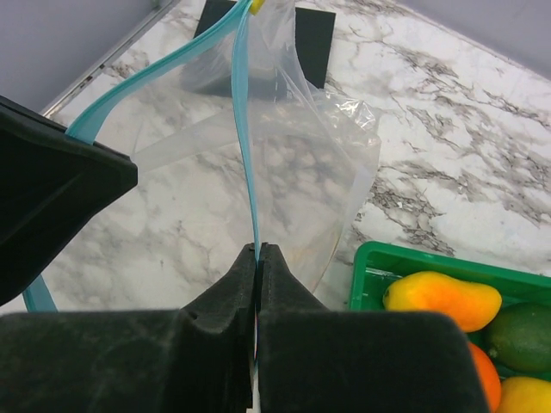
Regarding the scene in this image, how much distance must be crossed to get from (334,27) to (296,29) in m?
0.077

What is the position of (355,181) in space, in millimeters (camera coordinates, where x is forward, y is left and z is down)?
(440, -101, -35)

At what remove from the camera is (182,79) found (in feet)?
1.608

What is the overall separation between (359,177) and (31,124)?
387 mm

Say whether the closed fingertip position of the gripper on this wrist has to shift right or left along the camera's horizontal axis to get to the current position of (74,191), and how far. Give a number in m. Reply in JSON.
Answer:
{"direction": "left", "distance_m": 0.071}

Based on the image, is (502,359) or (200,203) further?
(200,203)

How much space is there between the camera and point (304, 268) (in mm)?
403

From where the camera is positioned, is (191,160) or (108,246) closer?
(108,246)

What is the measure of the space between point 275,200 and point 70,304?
0.883 feet

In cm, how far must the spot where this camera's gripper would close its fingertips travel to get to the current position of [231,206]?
28.4

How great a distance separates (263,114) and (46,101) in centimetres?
33.3

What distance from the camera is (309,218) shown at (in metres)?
0.423

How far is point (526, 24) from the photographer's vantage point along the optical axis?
18.73 inches

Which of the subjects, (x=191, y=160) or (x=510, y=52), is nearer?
(x=191, y=160)

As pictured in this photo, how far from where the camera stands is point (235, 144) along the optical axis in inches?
17.98

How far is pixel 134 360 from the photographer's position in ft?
0.099

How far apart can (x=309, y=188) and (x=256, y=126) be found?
0.112 metres

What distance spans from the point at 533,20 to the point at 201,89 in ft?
1.561

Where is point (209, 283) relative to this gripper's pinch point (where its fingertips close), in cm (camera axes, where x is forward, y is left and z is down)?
(24.5, 7.4, 6.8)

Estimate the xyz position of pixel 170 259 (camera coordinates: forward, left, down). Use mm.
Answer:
(403, 128, 60)

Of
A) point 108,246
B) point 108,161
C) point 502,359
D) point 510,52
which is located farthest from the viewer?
point 510,52

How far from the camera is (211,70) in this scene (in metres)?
0.486

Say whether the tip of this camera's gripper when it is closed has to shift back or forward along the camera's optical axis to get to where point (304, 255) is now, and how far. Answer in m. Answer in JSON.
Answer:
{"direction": "forward", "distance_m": 0.260}

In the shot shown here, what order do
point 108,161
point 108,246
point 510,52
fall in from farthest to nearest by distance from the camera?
1. point 510,52
2. point 108,246
3. point 108,161

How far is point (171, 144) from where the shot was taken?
455 millimetres

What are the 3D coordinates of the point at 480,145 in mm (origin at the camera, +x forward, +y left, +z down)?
(461, -280, -87)

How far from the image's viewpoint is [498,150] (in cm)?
46.0
